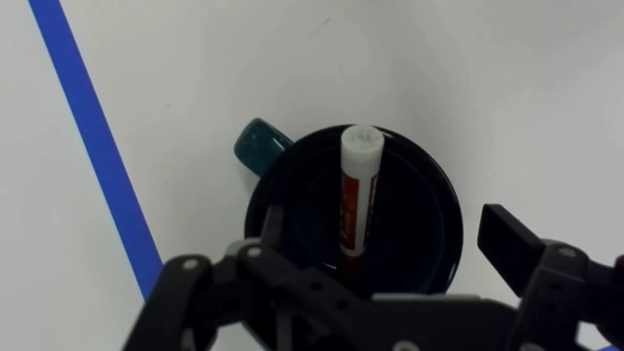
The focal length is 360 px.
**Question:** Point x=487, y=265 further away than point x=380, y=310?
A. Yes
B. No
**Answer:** A. Yes

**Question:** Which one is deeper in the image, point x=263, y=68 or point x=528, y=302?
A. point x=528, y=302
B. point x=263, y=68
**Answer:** B. point x=263, y=68

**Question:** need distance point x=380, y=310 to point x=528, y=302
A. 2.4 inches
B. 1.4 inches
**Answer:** B. 1.4 inches

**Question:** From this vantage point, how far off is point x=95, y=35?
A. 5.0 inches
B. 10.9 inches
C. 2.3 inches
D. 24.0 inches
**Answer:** B. 10.9 inches

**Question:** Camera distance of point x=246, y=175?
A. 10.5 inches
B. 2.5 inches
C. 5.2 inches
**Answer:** A. 10.5 inches

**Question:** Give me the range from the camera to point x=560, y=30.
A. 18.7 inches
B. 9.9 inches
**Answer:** B. 9.9 inches

